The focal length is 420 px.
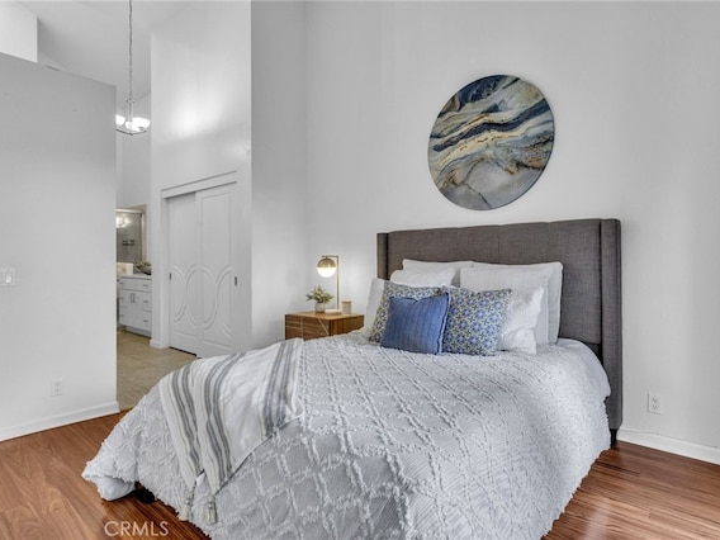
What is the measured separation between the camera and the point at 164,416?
71.2 inches

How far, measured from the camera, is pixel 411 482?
104cm

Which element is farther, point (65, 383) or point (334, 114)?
point (334, 114)

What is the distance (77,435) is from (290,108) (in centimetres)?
331

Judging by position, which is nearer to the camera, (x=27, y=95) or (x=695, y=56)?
(x=695, y=56)

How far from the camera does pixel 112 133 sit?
3148mm

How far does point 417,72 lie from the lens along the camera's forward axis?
11.4ft

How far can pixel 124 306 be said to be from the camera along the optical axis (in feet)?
21.5

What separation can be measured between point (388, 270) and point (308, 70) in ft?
7.77

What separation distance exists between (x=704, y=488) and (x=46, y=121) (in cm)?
439

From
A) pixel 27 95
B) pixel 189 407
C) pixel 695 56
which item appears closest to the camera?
pixel 189 407

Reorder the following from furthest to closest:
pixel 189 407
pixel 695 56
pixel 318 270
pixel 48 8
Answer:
pixel 48 8 > pixel 318 270 > pixel 695 56 > pixel 189 407

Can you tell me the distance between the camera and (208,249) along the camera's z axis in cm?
474

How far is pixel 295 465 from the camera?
126 centimetres

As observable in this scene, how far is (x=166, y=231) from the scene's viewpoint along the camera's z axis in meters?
5.31

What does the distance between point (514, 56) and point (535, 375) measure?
228cm

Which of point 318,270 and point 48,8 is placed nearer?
point 318,270

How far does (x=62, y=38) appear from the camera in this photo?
18.3 feet

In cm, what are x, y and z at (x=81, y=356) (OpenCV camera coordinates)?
(-200, 62, 304)

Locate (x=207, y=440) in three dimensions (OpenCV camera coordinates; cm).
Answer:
(-57, 63, 156)

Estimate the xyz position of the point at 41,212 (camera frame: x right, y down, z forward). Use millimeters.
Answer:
(-2131, -386, 2838)

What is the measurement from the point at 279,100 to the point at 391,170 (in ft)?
4.71

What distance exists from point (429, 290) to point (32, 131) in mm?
2783
